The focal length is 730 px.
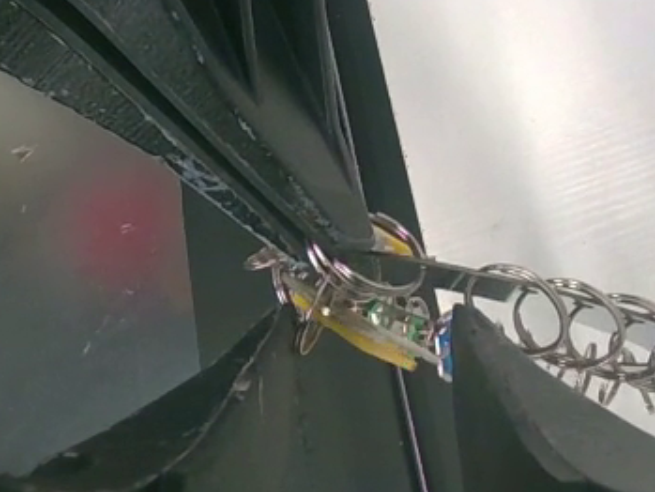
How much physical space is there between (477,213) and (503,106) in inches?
2.65

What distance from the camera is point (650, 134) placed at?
1.267ft

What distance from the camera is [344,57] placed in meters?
0.496

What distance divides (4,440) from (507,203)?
399 mm

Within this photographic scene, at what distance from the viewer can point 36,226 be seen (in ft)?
1.932

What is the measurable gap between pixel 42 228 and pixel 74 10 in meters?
0.495

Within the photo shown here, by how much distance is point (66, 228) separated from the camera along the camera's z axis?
57.3 cm

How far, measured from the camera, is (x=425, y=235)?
43.6 cm

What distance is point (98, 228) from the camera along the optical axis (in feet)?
1.828

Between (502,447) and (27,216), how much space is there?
1.874 ft

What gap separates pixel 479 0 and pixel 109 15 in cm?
37.8

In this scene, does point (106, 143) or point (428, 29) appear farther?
point (106, 143)

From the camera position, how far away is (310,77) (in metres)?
0.150

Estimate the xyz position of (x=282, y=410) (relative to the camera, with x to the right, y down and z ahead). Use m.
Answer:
(-0.007, 0.028, 0.125)

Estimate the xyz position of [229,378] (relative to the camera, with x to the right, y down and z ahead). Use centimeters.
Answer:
(-1.4, 1.9, 10.5)

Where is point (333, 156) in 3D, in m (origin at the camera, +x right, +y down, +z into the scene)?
(0.001, -0.017, 0.142)

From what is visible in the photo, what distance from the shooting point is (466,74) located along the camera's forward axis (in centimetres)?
44.7

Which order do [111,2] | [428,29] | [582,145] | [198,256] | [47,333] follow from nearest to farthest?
[111,2] < [582,145] < [428,29] < [198,256] < [47,333]

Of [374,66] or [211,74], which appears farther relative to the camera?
[374,66]

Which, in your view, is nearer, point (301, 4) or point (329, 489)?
point (301, 4)

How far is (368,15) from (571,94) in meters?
0.154

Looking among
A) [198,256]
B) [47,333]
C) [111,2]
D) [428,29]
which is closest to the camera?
[111,2]

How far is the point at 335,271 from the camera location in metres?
0.154
